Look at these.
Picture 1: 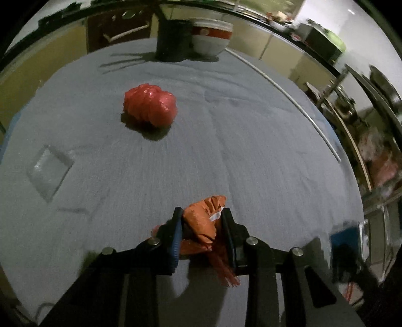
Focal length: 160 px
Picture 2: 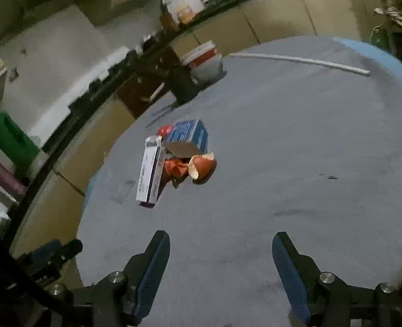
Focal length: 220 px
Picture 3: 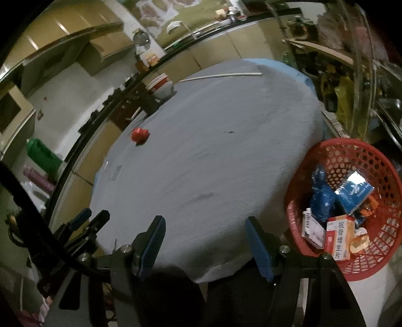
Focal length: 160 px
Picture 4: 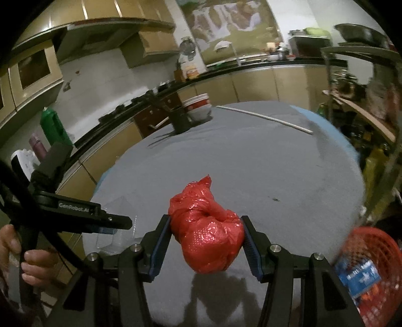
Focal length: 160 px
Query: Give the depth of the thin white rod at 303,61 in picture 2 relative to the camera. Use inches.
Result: 16.8
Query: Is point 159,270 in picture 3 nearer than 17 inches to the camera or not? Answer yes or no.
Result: yes
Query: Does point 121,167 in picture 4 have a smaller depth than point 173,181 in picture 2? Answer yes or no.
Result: no
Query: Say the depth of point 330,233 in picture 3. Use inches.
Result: 7.8
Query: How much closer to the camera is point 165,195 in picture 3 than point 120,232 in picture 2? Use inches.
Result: 3.9
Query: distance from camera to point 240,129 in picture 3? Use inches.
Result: 10.5
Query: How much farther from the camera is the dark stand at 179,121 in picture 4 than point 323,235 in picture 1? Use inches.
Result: 16.7
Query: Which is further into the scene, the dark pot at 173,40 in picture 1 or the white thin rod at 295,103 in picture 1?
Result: white thin rod
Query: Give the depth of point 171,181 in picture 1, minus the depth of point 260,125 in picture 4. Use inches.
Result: -11.4
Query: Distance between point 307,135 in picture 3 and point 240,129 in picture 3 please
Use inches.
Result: 4.8
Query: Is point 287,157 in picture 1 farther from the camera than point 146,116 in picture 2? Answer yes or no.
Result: no
